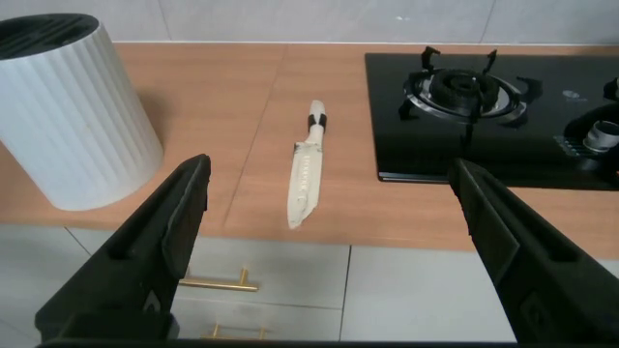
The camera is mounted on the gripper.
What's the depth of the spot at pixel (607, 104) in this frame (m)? About 0.532 meters.
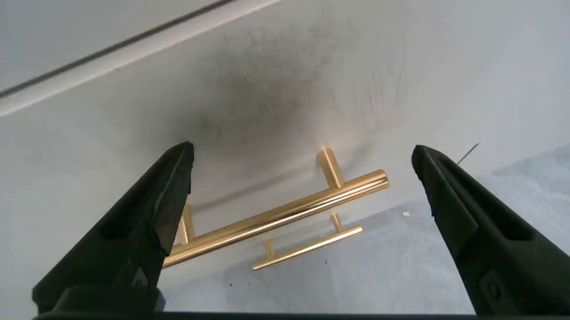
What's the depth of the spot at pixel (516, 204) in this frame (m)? About 0.528 meters.
